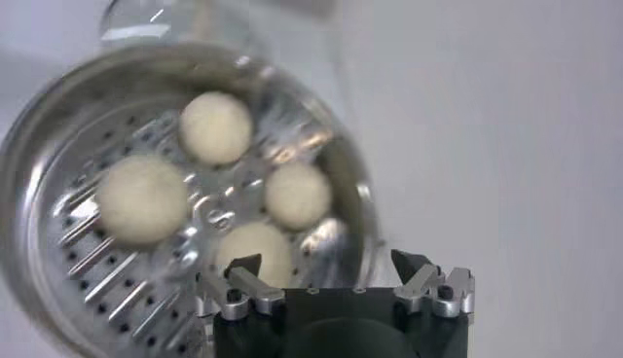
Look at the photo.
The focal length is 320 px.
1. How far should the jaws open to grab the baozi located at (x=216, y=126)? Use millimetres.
Around 72 mm.
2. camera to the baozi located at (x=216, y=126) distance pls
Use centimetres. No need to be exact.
Around 32 cm.
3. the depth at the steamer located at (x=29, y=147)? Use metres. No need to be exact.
Around 0.22 m.
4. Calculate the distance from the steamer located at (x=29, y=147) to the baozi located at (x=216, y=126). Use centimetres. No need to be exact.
Around 14 cm.
